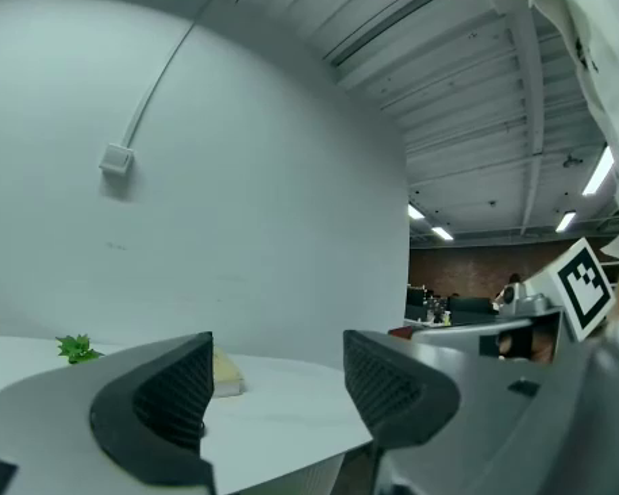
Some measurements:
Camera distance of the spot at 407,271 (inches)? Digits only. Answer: 68.7
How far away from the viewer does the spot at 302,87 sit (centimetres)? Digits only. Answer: 103.8
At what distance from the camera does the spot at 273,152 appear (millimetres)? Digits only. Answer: 894
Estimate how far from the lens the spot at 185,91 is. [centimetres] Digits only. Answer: 61.3
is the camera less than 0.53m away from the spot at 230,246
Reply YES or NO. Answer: NO
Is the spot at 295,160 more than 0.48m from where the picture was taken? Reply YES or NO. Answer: YES
